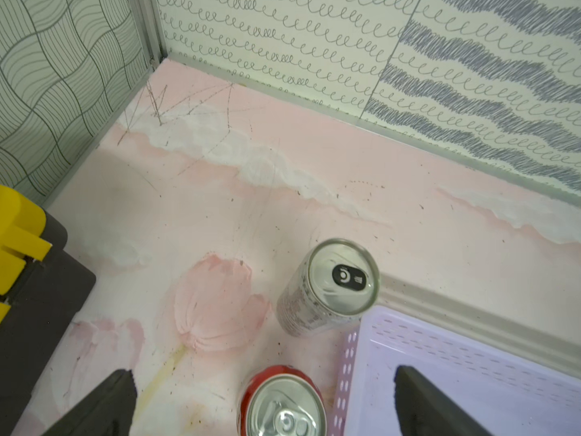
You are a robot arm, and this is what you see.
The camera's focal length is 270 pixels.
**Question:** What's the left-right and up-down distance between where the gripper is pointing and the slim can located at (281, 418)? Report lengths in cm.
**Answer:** right 1.1 cm, then down 9.9 cm

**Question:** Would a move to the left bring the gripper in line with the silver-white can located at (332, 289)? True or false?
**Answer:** false

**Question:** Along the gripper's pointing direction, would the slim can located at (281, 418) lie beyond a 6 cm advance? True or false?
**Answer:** false

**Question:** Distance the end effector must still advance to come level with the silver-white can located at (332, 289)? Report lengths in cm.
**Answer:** around 9.0 cm

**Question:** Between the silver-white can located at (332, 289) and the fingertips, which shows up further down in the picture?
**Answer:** the fingertips

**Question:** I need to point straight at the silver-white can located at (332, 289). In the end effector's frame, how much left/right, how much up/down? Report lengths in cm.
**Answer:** right 4.8 cm, then down 3.2 cm

